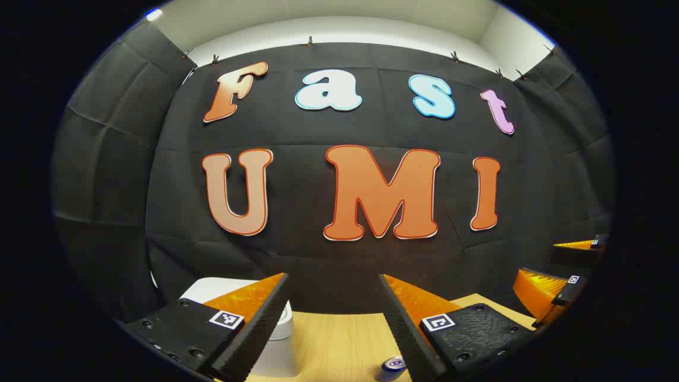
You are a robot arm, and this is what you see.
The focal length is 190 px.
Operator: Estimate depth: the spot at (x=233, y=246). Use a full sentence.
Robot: The scene depth at the spot at (x=233, y=246) is 57.7 cm.
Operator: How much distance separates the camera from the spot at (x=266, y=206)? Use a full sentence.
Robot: From the lens, the spot at (x=266, y=206) is about 57.8 cm away.
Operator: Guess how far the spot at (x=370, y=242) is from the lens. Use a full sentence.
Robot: From the lens, the spot at (x=370, y=242) is about 58.8 cm away.
